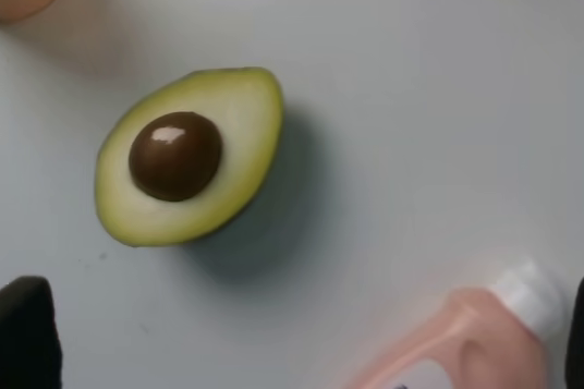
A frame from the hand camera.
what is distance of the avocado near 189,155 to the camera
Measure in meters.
Around 0.237 meters.
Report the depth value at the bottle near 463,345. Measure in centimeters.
Around 24.5 centimeters.
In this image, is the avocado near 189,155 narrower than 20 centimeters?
Yes.
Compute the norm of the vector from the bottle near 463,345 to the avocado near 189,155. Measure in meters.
Around 0.123 meters.
